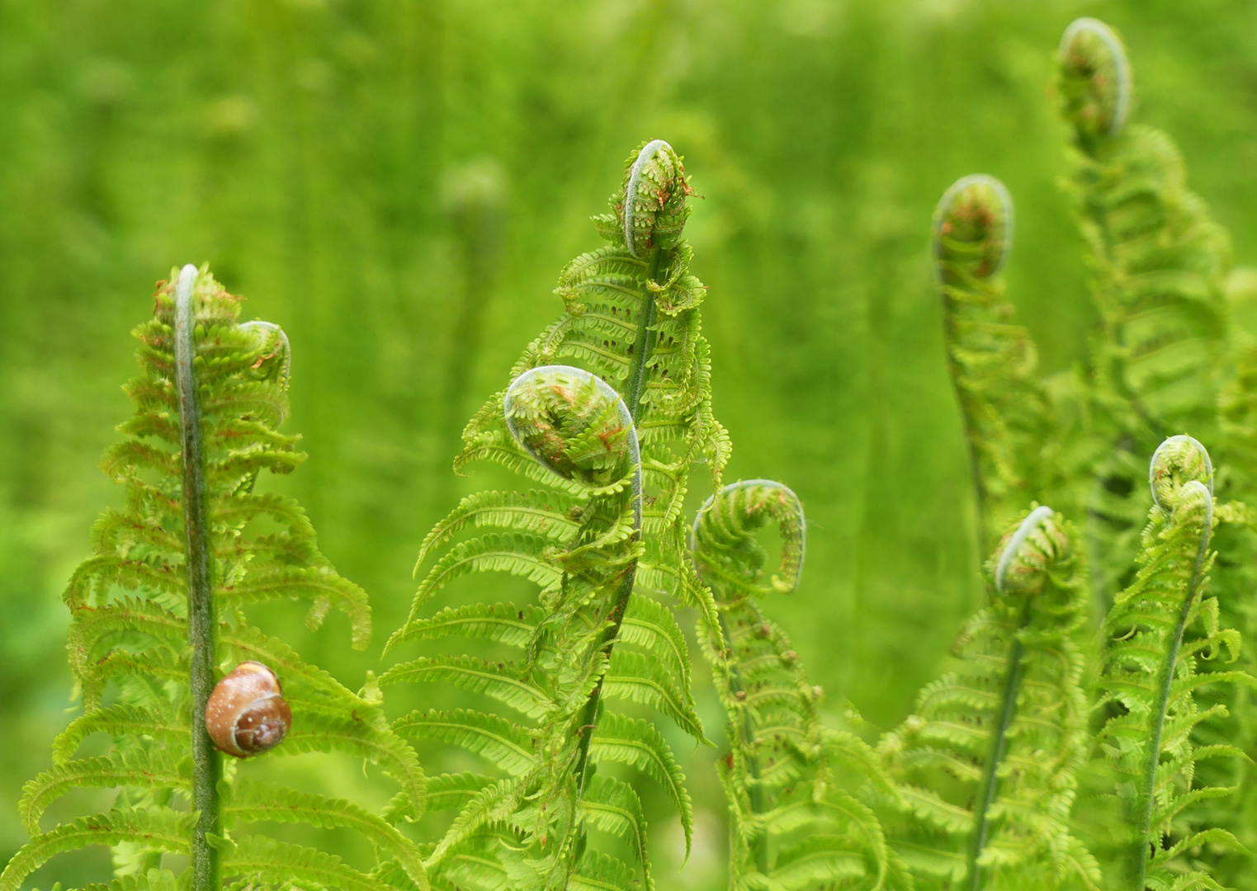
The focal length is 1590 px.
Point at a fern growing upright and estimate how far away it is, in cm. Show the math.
Pixel: (1138, 290)
Endpoints: (1103, 24), (1108, 602)
Span in pixels = √((1108 - 1103)² + (602 - 24)²) = 578 px
Physical span ≈ 18.0 cm
Depth = focal length · physical span / span in pixels = 1590 · 18.0 / 578 = 49.5 cm
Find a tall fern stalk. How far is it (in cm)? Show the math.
Pixel: (577, 562)
Endpoints: (517, 883), (658, 139)
Span in pixels = √((658 - 517)² + (883 - 139)²) = 757 px
Physical span ≈ 16.4 cm
Depth = focal length · physical span / span in pixels = 1590 · 16.4 / 757 = 34.4 cm
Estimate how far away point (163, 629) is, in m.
0.334
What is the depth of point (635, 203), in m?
0.333
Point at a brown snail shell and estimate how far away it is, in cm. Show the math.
Pixel: (248, 711)
Endpoints: (238, 756), (259, 662)
Span in pixels = √((259 - 238)² + (756 - 662)²) = 96 px
Physical span ≈ 1.9 cm
Depth = focal length · physical span / span in pixels = 1590 · 1.9 / 96 = 31.5 cm
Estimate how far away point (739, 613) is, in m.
0.380
